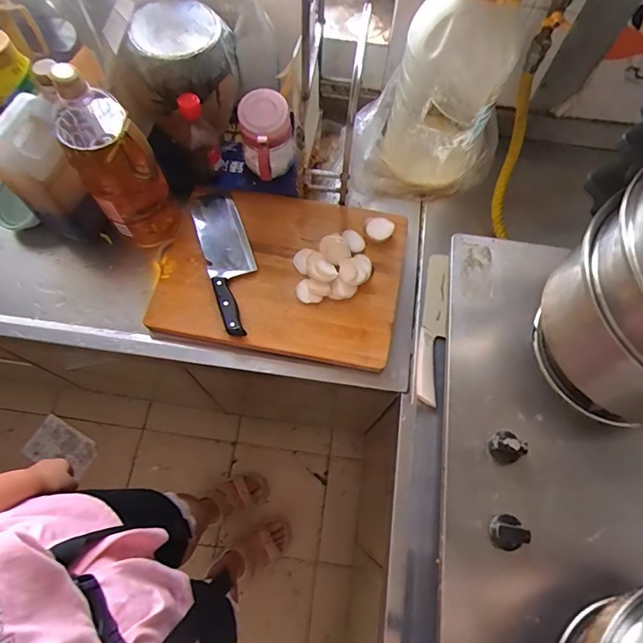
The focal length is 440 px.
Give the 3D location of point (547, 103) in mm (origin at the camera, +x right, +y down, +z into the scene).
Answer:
(408, -392, 800)

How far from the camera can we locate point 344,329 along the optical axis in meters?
0.683

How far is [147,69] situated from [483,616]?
0.870 meters

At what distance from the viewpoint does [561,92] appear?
77.5cm

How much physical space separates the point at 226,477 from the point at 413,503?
84.0cm

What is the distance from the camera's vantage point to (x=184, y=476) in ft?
4.421

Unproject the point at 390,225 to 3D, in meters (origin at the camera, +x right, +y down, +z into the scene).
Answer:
(0.114, -0.157, 0.730)

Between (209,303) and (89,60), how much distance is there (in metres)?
0.390

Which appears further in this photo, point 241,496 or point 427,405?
point 241,496

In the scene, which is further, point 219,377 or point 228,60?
point 219,377

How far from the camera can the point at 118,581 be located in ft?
1.430

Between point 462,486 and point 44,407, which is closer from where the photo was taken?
point 462,486

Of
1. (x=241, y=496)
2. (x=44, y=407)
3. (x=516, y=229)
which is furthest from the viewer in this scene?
(x=44, y=407)

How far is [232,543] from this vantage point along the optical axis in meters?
1.228

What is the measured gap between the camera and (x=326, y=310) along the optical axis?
0.696 m

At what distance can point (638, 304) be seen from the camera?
442 millimetres

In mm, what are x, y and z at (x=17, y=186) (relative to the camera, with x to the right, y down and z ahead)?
(-426, -189, 624)

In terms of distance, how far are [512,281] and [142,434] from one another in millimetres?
1174

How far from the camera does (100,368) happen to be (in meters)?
1.300

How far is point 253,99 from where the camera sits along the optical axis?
26.88 inches

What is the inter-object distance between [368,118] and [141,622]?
72.2 cm

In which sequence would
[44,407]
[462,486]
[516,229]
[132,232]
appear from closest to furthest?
[462,486] < [132,232] < [516,229] < [44,407]

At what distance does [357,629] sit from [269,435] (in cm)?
56.9
